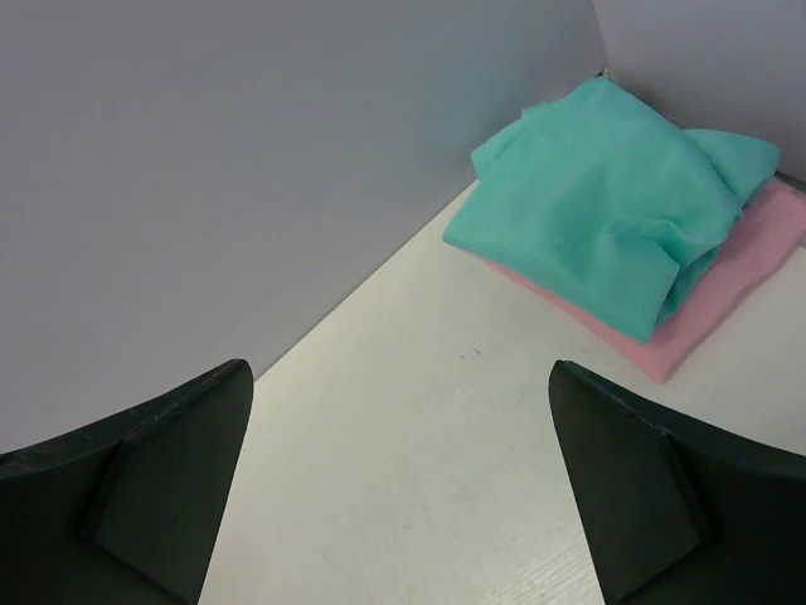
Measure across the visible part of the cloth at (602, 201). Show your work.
Physical size ≈ 17.6 cm
Edge pixels: (556, 293), (650, 110)
Size in the image = √((650 − 556)² + (293 − 110)²) = 206 px
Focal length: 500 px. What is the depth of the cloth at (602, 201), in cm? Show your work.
Depth = focal length × physical size / size in the image = 500 × 17.6 / 206 = 42.7 cm
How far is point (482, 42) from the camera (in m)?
0.464
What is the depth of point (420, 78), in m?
0.459
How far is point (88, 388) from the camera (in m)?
0.527
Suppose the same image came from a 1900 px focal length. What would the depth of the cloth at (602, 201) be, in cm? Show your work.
Depth = focal length × physical size / size in the image = 1900 × 17.6 / 206 = 162.3 cm
